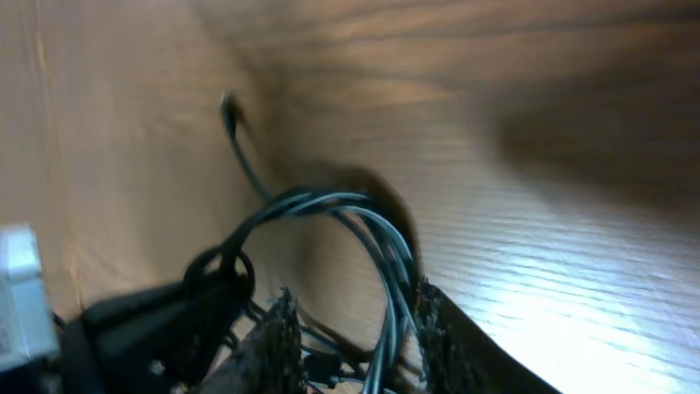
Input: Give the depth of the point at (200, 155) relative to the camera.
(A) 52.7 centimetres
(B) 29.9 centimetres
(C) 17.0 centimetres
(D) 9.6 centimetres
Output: B
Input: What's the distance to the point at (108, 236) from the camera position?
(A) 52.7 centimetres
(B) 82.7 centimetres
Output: A
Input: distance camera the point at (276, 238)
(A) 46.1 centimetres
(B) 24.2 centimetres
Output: B
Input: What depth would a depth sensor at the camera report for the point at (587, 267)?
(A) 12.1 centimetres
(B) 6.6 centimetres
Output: A
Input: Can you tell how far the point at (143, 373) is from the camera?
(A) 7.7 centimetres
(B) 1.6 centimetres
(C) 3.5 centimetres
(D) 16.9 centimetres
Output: D
